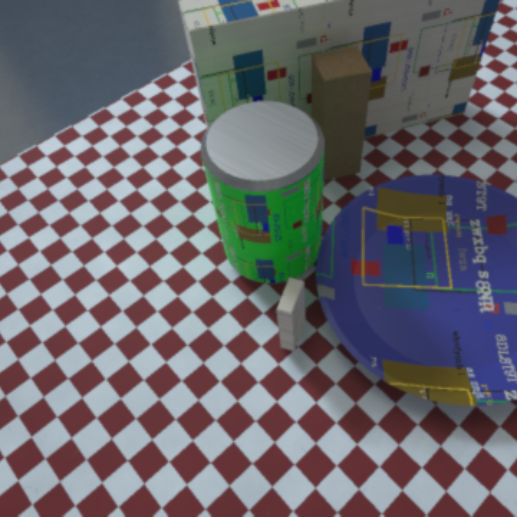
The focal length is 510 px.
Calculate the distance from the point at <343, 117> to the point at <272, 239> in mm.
116 millimeters
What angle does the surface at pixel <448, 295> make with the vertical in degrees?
90 degrees
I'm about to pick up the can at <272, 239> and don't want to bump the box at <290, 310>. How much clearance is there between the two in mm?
27 millimeters
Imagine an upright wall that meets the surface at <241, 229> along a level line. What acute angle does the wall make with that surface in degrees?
0 degrees
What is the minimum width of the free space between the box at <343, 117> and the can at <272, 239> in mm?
37 millimeters
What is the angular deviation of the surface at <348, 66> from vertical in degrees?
89 degrees
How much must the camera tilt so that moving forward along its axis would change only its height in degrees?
34 degrees
